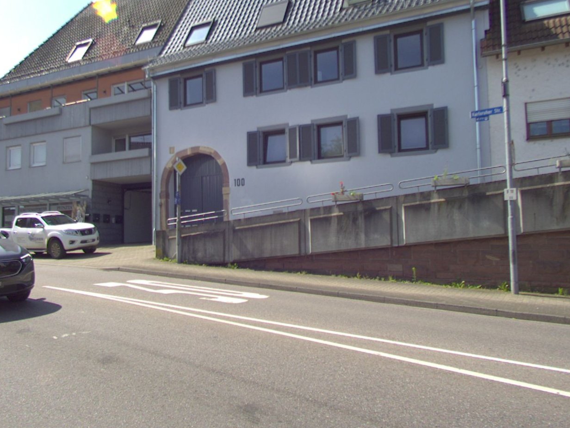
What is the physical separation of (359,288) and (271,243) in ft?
10.6

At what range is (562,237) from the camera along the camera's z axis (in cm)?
1061

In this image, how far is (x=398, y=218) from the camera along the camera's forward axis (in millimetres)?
11920

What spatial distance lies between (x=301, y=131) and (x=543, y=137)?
7688 mm

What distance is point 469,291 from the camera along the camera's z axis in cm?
1095

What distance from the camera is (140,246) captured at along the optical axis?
71.9ft

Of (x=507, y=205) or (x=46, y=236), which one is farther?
(x=46, y=236)

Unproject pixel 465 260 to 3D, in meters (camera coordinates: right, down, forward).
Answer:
(4.21, 1.07, 11.37)

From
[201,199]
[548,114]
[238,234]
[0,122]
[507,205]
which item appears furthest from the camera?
[0,122]

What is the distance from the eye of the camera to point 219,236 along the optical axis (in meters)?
14.1

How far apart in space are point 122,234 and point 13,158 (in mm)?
7530

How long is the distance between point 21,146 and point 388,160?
62.9ft

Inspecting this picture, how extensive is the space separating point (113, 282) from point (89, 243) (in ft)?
23.3

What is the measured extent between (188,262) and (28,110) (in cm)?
1759

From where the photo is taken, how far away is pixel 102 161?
21170 millimetres

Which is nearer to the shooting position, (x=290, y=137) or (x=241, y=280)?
(x=241, y=280)

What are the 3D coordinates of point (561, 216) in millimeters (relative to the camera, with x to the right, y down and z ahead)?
(5859, 39, 10462)

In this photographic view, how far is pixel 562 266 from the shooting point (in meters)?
10.6

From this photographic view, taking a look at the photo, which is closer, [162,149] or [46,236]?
[46,236]

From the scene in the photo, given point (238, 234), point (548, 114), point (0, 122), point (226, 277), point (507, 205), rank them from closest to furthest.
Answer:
point (507, 205), point (226, 277), point (238, 234), point (548, 114), point (0, 122)

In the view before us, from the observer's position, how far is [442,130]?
51.1 feet

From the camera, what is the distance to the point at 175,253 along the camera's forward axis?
14.7 metres

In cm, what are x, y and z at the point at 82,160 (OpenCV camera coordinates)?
(-997, -257, 2184)
